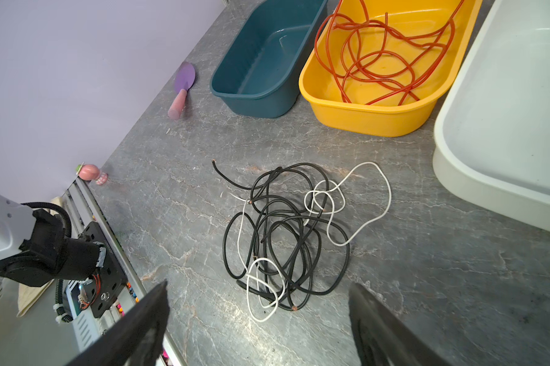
[request] Where should a highlight box go to cover the yellow bin at (417,17), left or right?
[A] left [B] right
[reply] [B]
[request] Would the left arm have the shorter reach to the yellow bin at (417,17), if arms stood at the photo's left and right edges?
[A] no [B] yes
[reply] [A]
